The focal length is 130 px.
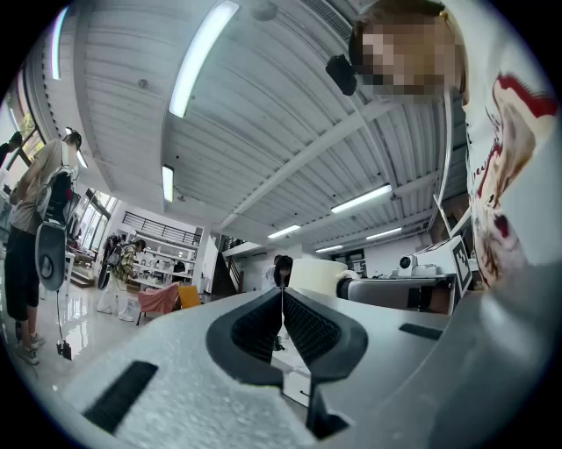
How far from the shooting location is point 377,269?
4.924 meters

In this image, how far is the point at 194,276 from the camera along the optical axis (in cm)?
315.6

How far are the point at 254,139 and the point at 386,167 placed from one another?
211.7 centimetres

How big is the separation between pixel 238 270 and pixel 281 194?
546.6 cm

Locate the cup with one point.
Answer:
[318, 277]

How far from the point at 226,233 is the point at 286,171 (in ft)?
11.691

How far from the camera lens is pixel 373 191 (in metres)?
1.983

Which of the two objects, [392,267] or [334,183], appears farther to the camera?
[392,267]

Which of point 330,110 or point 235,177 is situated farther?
point 235,177

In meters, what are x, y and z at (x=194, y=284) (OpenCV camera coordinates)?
(-2.429, 1.664, 3.105)

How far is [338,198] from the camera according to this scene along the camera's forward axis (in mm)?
2900

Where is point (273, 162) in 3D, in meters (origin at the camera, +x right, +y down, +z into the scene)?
(-0.142, -1.038, 2.080)

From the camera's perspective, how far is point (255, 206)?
3324 mm

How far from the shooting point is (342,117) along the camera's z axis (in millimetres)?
1328

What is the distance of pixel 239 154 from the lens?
6.329 ft

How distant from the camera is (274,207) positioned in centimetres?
334.7

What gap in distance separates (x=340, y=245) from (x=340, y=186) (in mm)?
3345

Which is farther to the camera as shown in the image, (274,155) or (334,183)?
(334,183)
